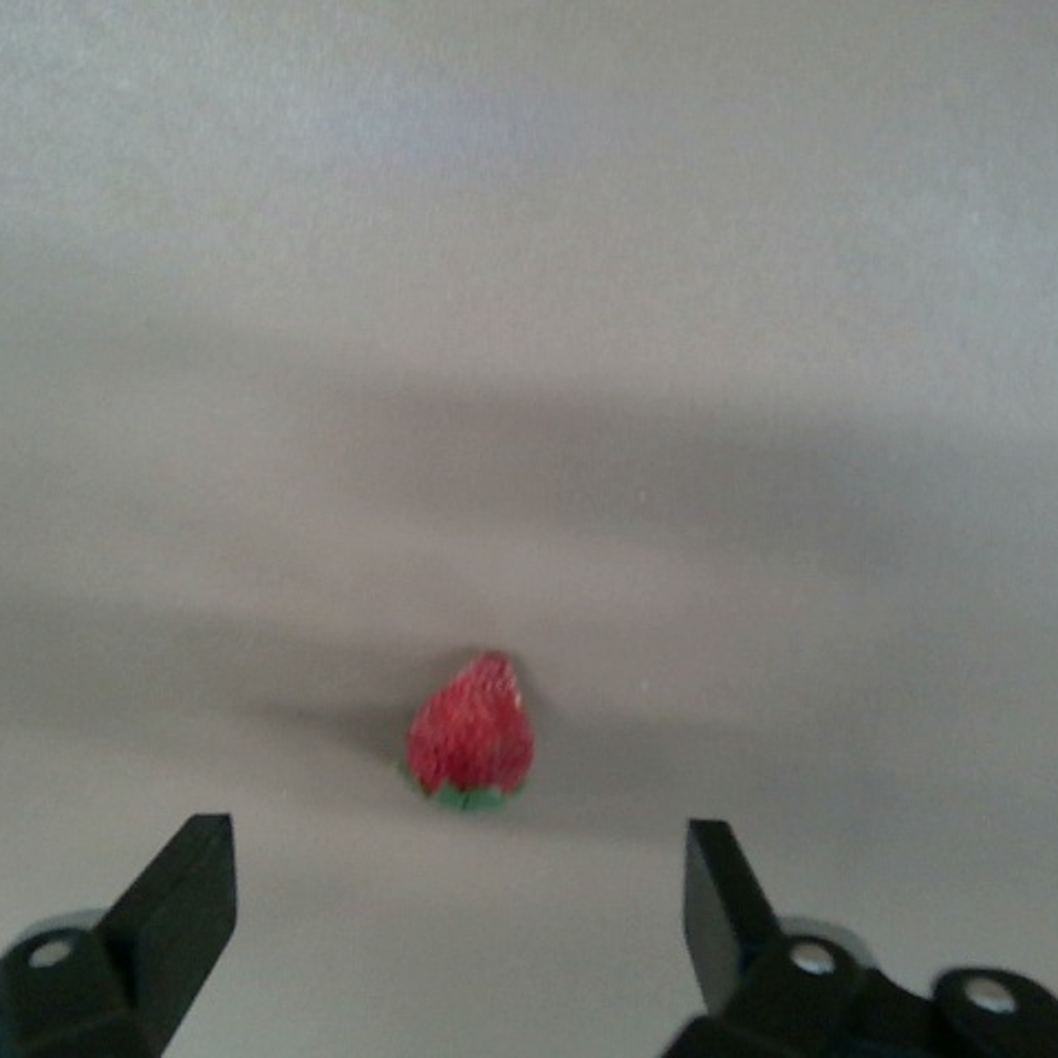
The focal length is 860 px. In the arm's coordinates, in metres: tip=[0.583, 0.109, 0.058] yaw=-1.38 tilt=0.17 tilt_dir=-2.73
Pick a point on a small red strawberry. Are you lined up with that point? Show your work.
Small red strawberry: at (470, 739)
Going straight down, the gripper lands at: (469, 745)
Gap right in the image ≈ 0.000 m
Gap up in the image ≈ 0.001 m
Image right, in the arm's axes = (cos(yaw), sin(yaw)) = (cos(-1.38), sin(-1.38)) = (0.190, -0.982)
Image up, in the arm's axes = (-sin(yaw), cos(yaw)) = (0.982, 0.190)
Move = gap right × image right + gap up × image up = 0.000 × (0.190, -0.982) + 0.001 × (0.982, 0.190) = (0.001, 0.000) m
Target = tip + move = (0.583, 0.109) + (0.001, 0.000) = (0.584, 0.109) m
Length of the move = √(0.001² + 0.000²) = 0.001 m
Lined up (within 0.02 m)? 0.001 < 0.02, so yes
